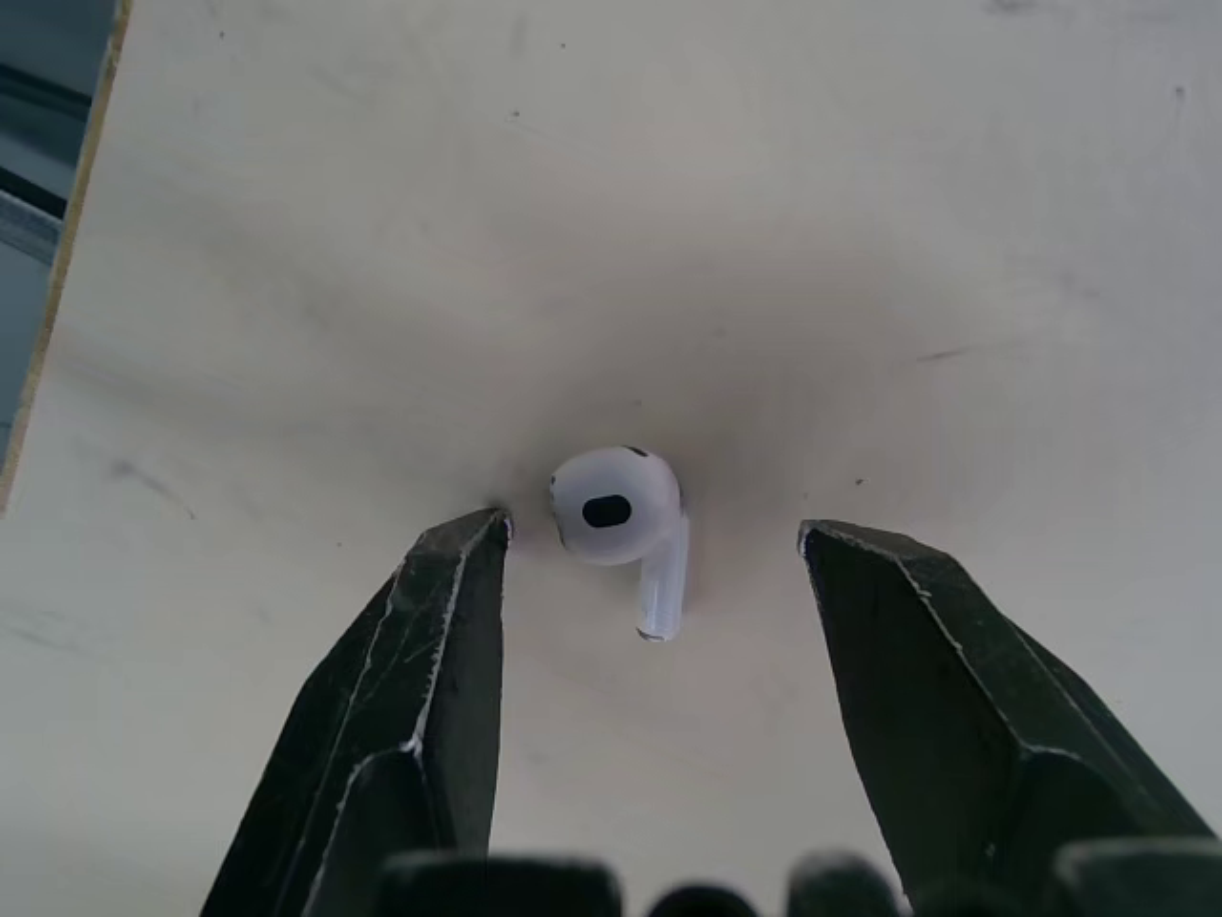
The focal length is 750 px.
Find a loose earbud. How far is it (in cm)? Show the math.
Position in the image: (615, 511)
Endpoints: (584, 560), (688, 526)
Size in the image = √((688 − 584)² + (560 − 526)²) = 109 px
Actual size ≈ 1.5 cm
Distance from the camera = focal length × actual size / size in the image = 750 × 1.5 / 109 = 10.3 cm
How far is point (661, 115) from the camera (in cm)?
8.6
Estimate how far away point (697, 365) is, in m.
0.096
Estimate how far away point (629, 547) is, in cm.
9.9
